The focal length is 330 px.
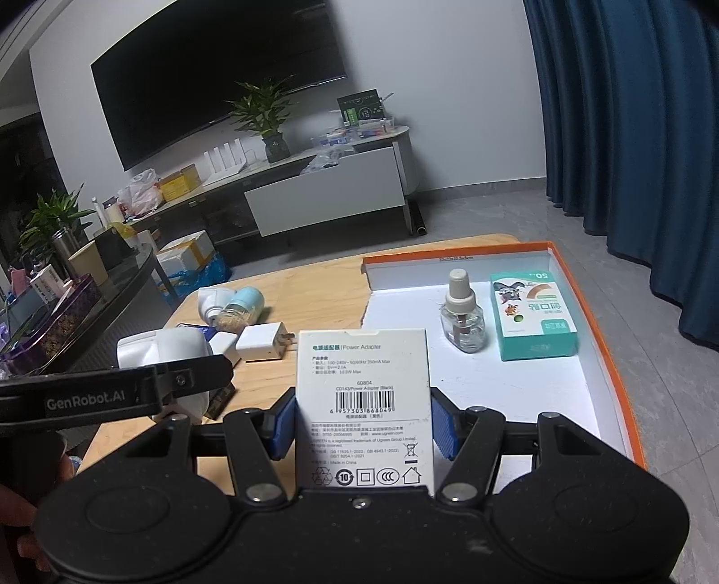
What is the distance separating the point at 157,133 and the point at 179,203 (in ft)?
1.684

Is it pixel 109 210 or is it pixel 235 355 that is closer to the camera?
pixel 235 355

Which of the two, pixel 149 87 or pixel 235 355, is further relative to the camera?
pixel 149 87

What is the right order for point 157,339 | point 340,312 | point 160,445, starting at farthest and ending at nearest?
point 340,312
point 157,339
point 160,445

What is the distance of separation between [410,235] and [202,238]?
2.938 feet

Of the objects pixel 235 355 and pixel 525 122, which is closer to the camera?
pixel 235 355

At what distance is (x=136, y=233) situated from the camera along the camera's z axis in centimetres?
130.0

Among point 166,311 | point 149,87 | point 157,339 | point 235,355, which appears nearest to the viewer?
point 157,339

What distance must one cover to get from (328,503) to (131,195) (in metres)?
1.774

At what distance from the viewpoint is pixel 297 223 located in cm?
122.1

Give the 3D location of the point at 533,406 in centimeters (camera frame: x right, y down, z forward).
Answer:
(13.1, 7.0, 22.7)

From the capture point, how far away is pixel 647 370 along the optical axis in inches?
22.33

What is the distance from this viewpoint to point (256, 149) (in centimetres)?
142.2

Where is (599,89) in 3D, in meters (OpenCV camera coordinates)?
(0.787, -0.756, 0.705)

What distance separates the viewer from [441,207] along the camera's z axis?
1518 millimetres

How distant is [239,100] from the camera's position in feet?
3.999

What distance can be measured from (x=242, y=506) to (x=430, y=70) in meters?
1.611

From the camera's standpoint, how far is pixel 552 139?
43.73 inches

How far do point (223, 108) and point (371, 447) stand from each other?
5.448 ft

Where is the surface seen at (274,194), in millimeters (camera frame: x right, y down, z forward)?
(-324, -446, 1145)

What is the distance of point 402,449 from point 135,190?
175.9cm

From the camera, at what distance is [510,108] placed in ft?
4.010

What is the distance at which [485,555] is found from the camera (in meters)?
0.038
